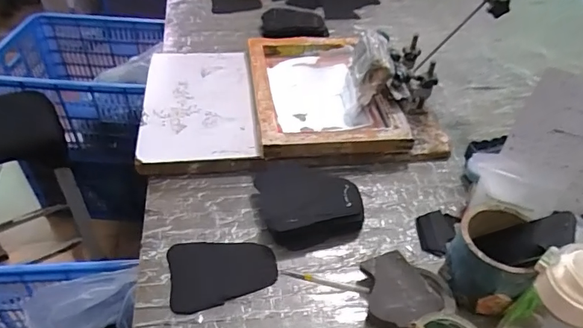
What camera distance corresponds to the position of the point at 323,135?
0.763m

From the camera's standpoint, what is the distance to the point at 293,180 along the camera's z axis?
75.1cm

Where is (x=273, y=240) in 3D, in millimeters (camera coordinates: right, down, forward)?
(-27, 113, 664)

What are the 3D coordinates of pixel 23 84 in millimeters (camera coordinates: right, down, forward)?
(-734, -217, 1234)

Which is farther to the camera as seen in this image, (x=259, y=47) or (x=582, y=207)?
(x=259, y=47)

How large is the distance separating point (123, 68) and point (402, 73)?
0.943 meters

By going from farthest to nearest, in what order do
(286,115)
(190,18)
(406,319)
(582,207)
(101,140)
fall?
1. (101,140)
2. (190,18)
3. (286,115)
4. (582,207)
5. (406,319)

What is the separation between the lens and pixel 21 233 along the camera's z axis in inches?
61.49

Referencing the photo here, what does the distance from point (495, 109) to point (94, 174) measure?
1224 millimetres

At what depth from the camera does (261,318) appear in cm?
58.5

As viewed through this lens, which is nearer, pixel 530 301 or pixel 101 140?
pixel 530 301

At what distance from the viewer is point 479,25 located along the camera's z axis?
111.7 centimetres

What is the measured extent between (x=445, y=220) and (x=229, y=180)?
0.356 metres

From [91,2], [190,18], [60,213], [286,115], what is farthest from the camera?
[91,2]

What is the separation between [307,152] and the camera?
2.515 feet

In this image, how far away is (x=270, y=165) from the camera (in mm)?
771

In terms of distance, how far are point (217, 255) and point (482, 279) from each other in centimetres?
35.5

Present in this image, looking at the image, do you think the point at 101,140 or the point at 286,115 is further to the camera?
the point at 101,140

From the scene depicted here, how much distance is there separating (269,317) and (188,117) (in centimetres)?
40.4

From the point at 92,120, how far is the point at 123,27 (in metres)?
0.374

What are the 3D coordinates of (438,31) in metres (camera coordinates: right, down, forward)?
(0.409, -0.367, 1.254)

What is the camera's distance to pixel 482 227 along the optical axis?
2.034ft

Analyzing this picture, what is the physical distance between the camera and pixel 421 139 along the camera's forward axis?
83.4 centimetres
